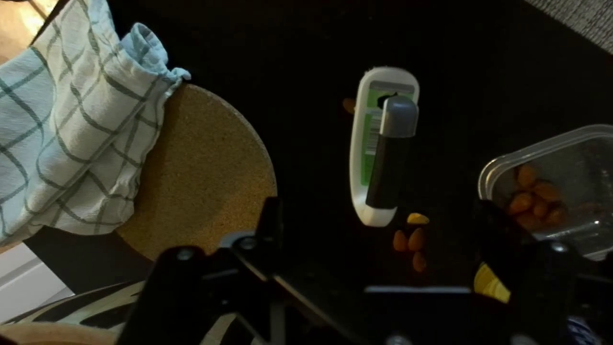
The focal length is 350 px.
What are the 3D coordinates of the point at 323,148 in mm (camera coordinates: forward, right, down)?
(280, 12, -21)

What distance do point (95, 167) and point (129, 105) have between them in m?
0.09

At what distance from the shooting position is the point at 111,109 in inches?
10.07

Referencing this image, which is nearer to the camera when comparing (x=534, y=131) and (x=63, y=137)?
(x=534, y=131)

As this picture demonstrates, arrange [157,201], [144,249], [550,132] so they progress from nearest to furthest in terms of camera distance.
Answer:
[550,132], [157,201], [144,249]

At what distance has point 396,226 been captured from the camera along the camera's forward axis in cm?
28.8

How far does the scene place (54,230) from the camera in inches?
14.75

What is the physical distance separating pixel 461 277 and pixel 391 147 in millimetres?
158

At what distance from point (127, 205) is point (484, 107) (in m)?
0.30

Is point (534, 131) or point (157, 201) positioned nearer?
point (534, 131)

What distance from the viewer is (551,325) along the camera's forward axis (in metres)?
0.07

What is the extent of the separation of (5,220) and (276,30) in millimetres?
297

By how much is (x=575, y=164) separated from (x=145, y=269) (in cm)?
38.6

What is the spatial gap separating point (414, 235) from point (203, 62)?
0.714 ft

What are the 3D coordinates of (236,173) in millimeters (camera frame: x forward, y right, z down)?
(294, -60, -1)

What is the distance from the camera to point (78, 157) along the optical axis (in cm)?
28.0

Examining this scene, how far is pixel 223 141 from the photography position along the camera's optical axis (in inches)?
11.31

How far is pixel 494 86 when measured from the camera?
23.8 cm

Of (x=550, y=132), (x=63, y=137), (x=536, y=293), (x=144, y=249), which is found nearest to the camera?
(x=536, y=293)

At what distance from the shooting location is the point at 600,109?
9.01 inches

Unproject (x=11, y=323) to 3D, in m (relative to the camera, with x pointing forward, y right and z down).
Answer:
(0.196, -0.165, 0.083)

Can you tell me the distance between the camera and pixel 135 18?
279mm

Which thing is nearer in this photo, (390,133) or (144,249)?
(390,133)
